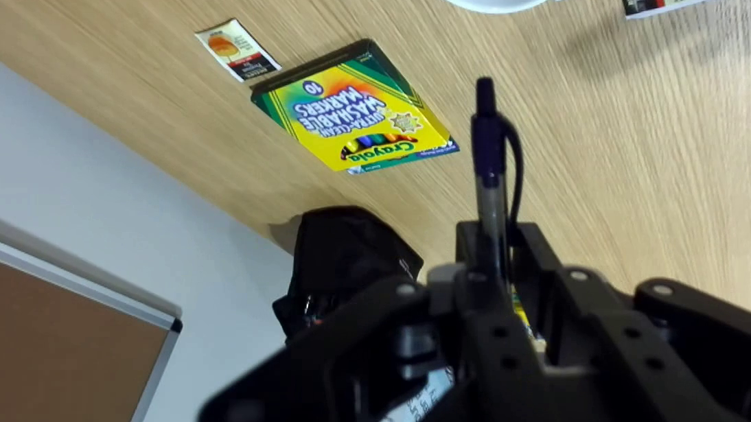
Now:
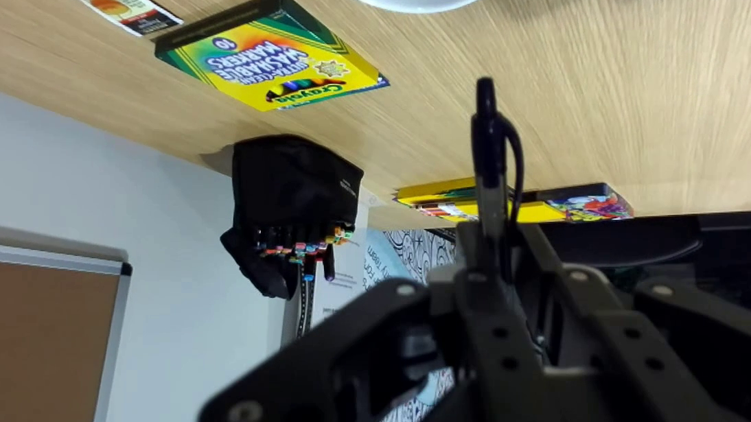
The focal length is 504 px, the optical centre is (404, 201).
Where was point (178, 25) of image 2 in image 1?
[276, 71]
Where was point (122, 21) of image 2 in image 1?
[230, 64]
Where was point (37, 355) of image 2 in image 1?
[71, 392]
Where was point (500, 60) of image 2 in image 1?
[571, 126]
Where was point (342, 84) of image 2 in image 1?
[413, 142]
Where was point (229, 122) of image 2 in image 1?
[302, 186]
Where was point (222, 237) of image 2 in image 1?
[275, 303]
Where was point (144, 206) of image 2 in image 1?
[208, 267]
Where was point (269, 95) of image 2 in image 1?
[344, 152]
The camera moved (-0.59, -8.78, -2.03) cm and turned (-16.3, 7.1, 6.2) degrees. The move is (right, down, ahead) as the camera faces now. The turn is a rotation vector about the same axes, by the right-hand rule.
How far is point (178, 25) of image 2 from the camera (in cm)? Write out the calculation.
Same point in image 1: (276, 71)
Lens distortion: small
Corrected for the turn = (276, 71) rotated by (16.3, -7.1, -6.2) degrees = (161, -88)
Disparity in y = -88 − 25 = -113 px
Pixels from centre = -88 − 201 = -289 px
Depth = (focal length × move down − pixels from centre × move ahead) / disparity = (504 × (-8.78) − (-289) × (-2.03)) / (-113) = (-4425.12 − 586.67) / (-113) = -5011.79 / (-113) = 44.4 cm
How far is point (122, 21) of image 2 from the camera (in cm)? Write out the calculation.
Same point in image 1: (230, 64)
Lens distortion: small
Corrected for the turn = (230, 64) rotated by (16.3, -7.1, -6.2) degrees = (102, -93)
Disparity in y = -93 − 21 = -114 px
Pixels from centre = -93 − 201 = -294 px
Depth = (focal length × move down − pixels from centre × move ahead) / disparity = (504 × (-8.78) − (-294) × (-2.03)) / (-114) = (-4425.12 − 596.82) / (-114) = -5021.94 / (-114) = 44.1 cm
